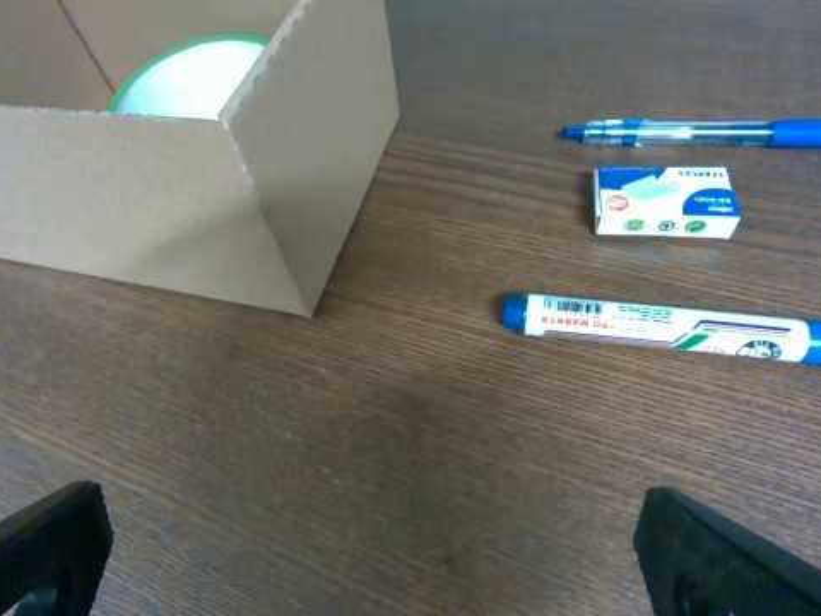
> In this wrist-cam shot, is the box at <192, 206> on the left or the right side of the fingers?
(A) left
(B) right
A
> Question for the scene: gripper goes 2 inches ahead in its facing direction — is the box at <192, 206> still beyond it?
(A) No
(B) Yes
B
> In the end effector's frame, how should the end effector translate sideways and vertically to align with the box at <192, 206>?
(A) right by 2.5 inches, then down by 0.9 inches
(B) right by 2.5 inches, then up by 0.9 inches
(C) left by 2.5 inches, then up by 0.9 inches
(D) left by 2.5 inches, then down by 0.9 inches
C
